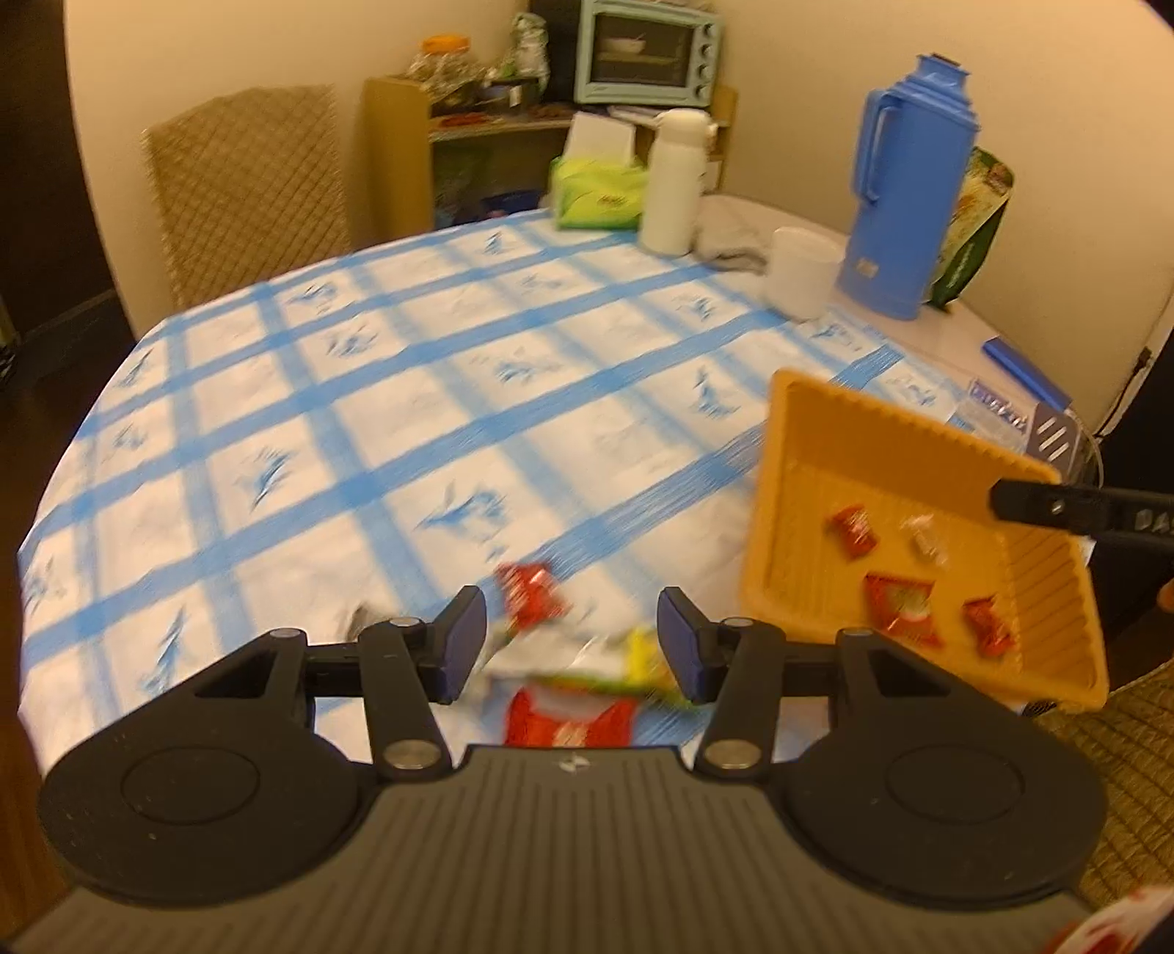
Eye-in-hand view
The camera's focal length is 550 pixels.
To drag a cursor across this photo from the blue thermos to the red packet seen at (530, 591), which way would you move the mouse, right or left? left
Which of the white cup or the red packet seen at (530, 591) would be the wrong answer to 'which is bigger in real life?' the red packet
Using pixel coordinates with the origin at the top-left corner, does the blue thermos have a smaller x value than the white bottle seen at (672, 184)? no
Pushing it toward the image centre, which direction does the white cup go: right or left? left
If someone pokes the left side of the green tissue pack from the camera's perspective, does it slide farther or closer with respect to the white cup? closer
